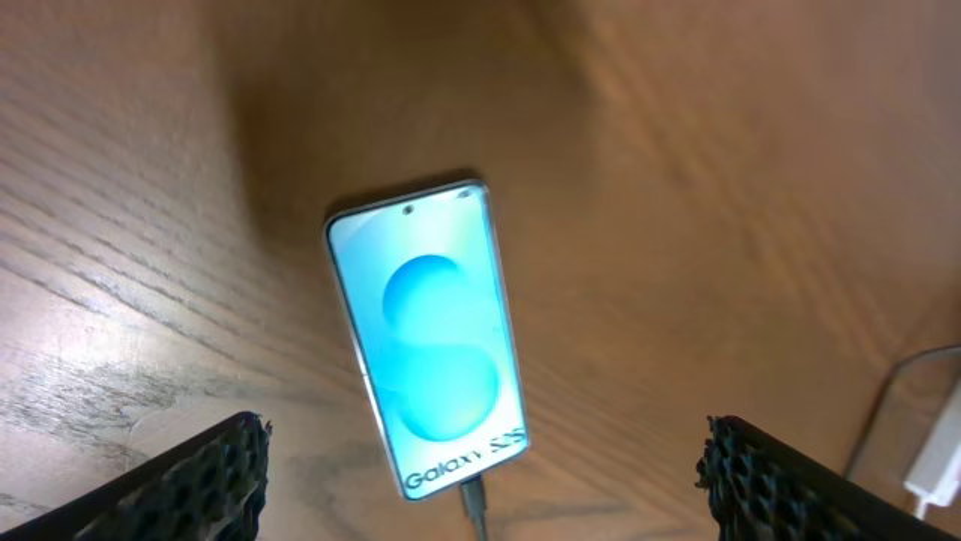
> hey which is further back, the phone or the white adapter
The white adapter
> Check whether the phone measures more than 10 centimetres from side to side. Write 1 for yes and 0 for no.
0
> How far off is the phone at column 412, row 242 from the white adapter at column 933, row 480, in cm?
Around 60.0 centimetres
